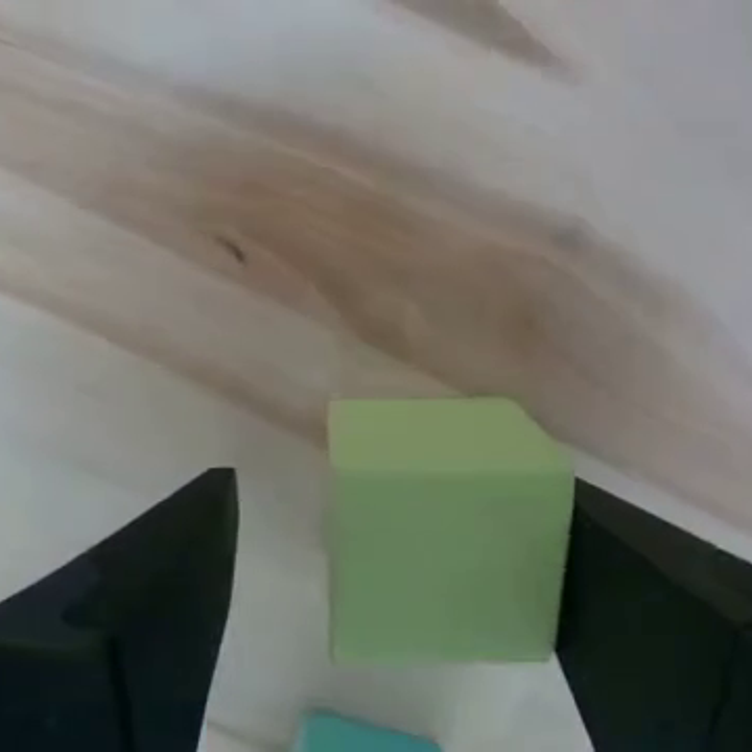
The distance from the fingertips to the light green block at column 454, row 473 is 1.1 in.
